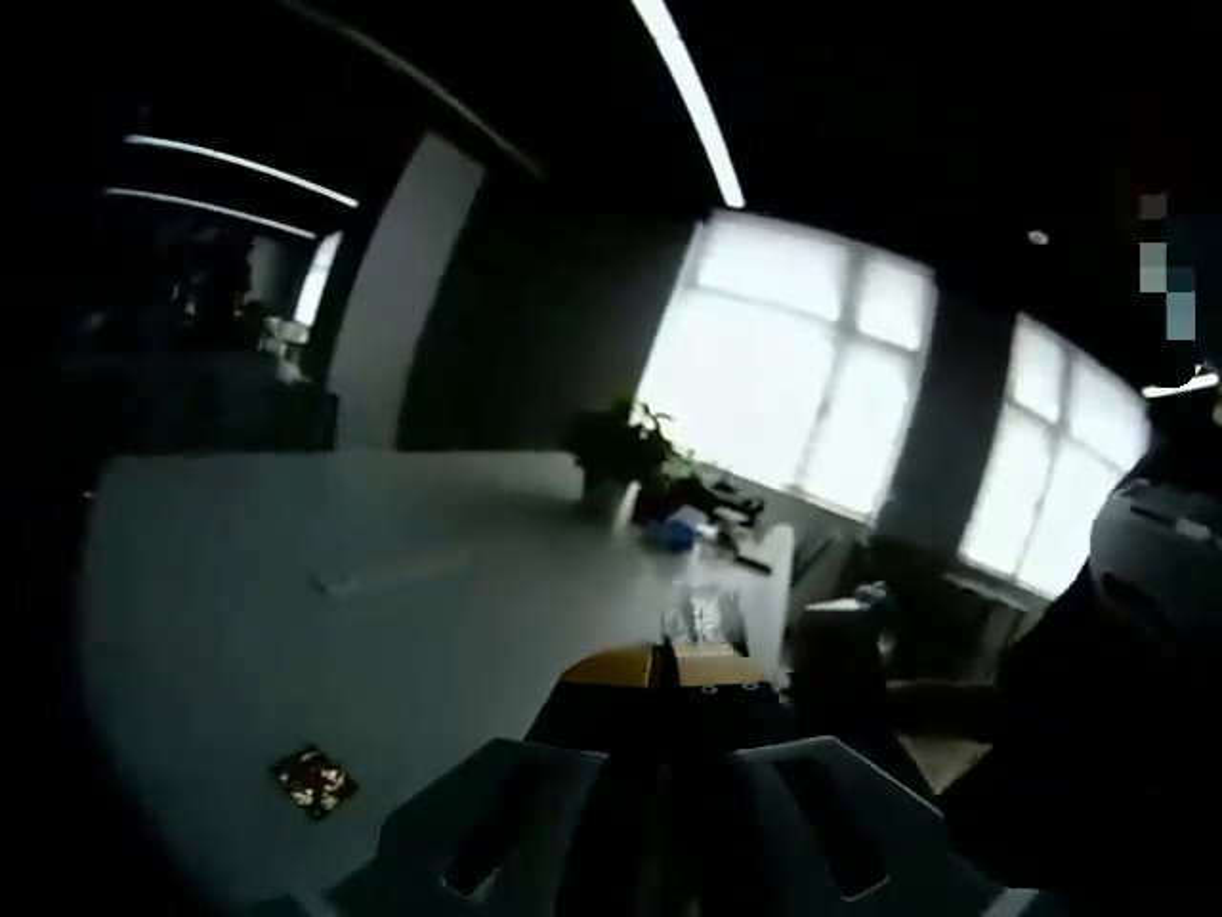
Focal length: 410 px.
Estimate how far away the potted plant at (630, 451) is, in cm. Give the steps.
Actual size ≈ 26.4 cm
Edge pixels: (581, 467), (669, 439)
Apparent size = √((669 − 581)² + (467 − 439)²) = 92 px
Distance from the camera = focal length × actual size / apparent size = 410 × 26.4 / 92 = 117.7 cm
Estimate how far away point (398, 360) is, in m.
2.339
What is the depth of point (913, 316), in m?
2.027
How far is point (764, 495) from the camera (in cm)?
234.5
